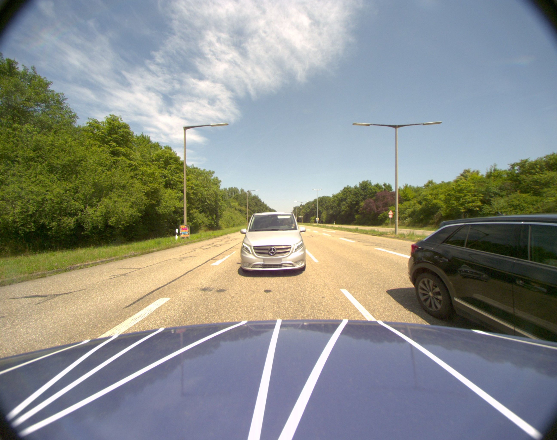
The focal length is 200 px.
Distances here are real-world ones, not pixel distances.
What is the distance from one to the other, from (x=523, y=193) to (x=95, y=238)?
134 ft

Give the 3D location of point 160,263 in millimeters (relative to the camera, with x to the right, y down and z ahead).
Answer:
(-4937, 1691, 8114)

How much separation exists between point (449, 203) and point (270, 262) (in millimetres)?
31734

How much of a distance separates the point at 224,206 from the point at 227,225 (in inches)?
347

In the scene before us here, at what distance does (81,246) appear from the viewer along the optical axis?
1252cm

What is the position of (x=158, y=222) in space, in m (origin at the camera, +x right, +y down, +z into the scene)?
(-11.51, 0.03, 18.63)

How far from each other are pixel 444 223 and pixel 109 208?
3788 cm

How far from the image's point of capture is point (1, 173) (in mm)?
8714

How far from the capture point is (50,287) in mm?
5257

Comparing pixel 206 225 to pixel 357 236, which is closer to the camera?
pixel 357 236

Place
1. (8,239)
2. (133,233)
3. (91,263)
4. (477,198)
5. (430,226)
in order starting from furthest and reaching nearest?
1. (430,226)
2. (477,198)
3. (133,233)
4. (8,239)
5. (91,263)

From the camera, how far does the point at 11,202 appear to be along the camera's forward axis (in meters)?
8.37

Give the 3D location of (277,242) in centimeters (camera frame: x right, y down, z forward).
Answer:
(-6, 56, 540)

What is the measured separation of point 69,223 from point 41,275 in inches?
201

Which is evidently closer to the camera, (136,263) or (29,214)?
(136,263)

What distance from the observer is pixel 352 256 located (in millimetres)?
8639

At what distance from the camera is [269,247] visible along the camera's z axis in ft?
16.7

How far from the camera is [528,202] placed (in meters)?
20.1

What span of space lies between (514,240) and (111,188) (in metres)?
17.1

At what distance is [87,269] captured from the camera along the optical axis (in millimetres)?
6956

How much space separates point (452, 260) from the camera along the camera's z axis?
270 cm

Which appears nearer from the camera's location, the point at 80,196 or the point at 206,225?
the point at 80,196

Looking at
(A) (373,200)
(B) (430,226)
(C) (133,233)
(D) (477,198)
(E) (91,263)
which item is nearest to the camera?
(E) (91,263)
